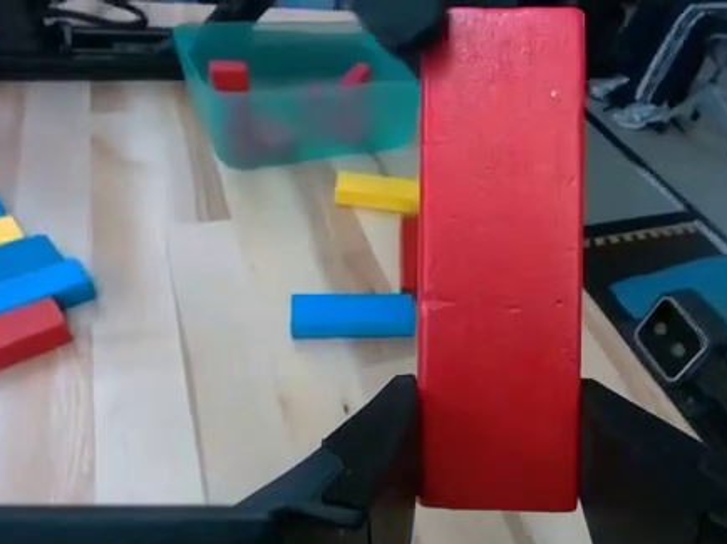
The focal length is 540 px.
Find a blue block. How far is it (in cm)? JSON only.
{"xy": [329, 317], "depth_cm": 32.4}
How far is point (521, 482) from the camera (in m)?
0.097
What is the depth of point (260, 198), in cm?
40.8
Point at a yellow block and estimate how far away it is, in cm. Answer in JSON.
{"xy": [366, 191], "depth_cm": 41.6}
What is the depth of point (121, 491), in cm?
24.7
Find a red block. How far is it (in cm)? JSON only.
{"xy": [503, 69], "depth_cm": 9.4}
